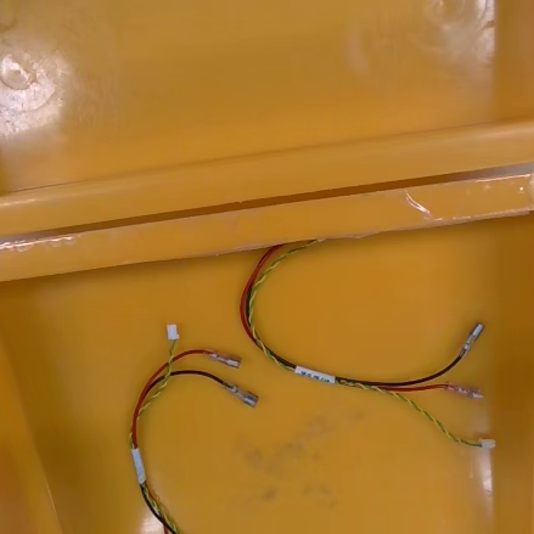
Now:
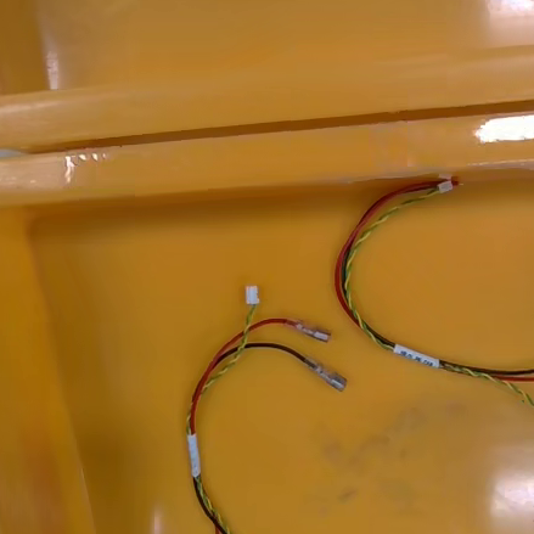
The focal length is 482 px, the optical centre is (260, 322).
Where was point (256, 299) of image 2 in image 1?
[176, 335]
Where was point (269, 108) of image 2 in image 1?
[145, 206]
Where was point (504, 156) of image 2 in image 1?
[328, 231]
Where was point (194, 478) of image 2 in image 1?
[140, 484]
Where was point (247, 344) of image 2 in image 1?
[172, 372]
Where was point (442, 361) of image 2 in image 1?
[337, 378]
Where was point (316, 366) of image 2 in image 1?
[232, 387]
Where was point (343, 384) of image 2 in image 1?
[255, 401]
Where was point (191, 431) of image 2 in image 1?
[134, 445]
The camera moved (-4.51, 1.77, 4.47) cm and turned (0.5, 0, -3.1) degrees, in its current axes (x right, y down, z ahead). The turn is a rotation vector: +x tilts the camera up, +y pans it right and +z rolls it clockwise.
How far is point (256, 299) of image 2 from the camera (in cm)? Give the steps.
In image 1: (176, 335)
Lens distortion: small
Without the rotation = (176, 335) rotated by (-0.5, 0, 3.1) degrees = (175, 335)
Shift in x = 175 − 256 = -81 px
Pixels from centre = 175 − 260 = -85 px
Depth = (focal length × move right − pixels from centre × move ahead) / shift = (482 × (-4.51) − (-85) × 4.47) / (-81) = (-2173.82 − (-379.95)) / (-81) = -1793.87 / (-81) = 22.1 cm
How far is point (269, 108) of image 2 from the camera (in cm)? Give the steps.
In image 1: (145, 206)
Lens distortion: small
Without the rotation = (145, 206) rotated by (-0.5, 0, 3.1) degrees = (152, 204)
Shift in x = 152 − 269 = -117 px
Pixels from centre = 152 − 260 = -108 px
Depth = (focal length × move right − pixels from centre × move ahead) / shift = (482 × (-4.51) − (-108) × 4.47) / (-117) = (-2173.82 − (-482.76)) / (-117) = -1691.06 / (-117) = 14.5 cm
